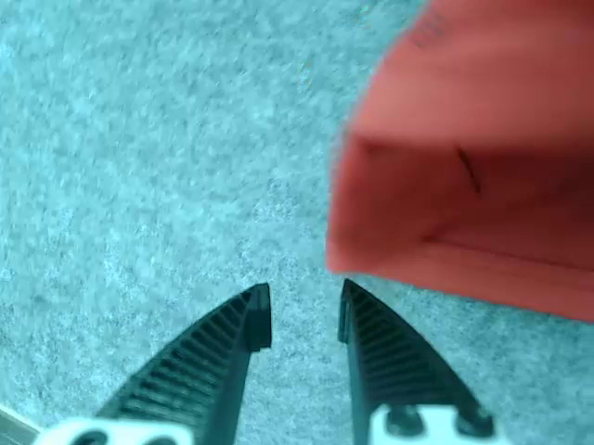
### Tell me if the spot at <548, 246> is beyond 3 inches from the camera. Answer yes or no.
Yes

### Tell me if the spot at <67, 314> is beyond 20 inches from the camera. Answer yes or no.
No

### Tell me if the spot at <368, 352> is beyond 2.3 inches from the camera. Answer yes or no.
Yes

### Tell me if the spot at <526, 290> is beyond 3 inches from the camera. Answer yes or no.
Yes

